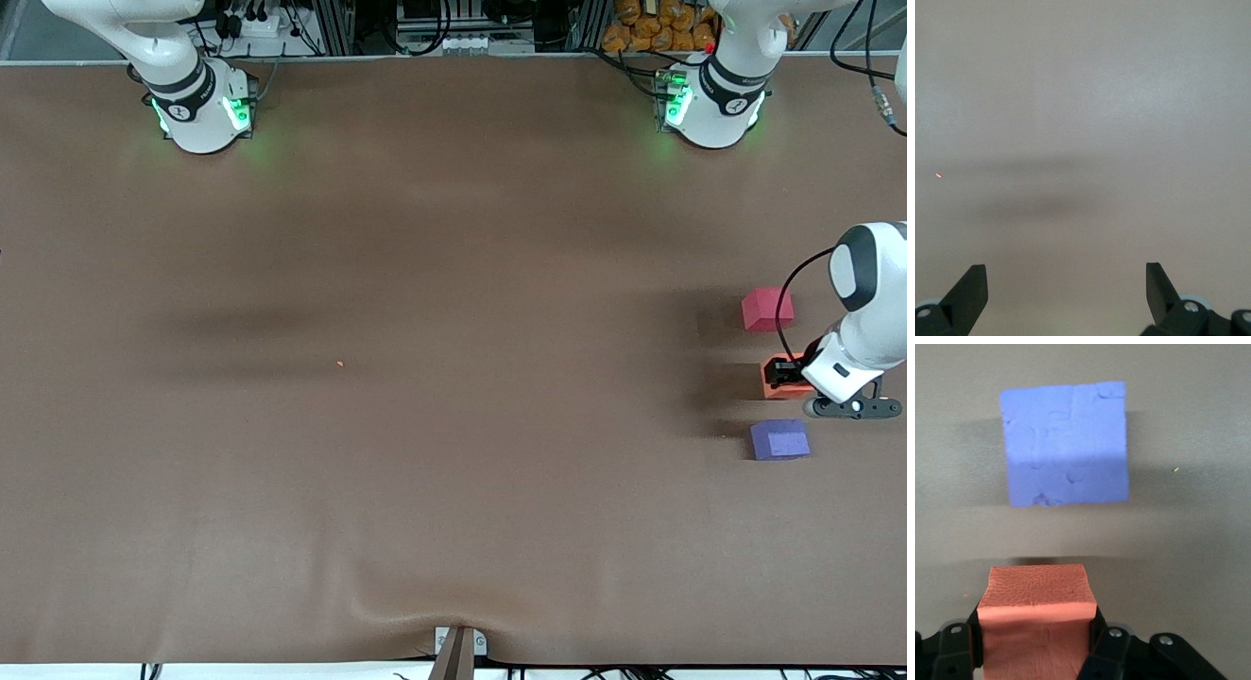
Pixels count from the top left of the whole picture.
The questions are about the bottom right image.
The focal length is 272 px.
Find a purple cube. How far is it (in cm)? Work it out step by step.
Pixel: (1066, 449)
Opposite edges: (1004, 448), (1126, 441)
Size in the image = sqrt((1126 - 1004)^2 + (448 - 441)^2) = 122 px
True size ≈ 5.9 cm
Depth = focal length * true size / size in the image = 272 * 5.9 / 122 = 13.2 cm
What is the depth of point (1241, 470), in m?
0.189
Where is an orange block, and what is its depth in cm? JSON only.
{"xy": [1037, 599], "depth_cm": 12.8}
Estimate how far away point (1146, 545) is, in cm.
19.8
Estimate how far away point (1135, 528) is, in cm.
19.6
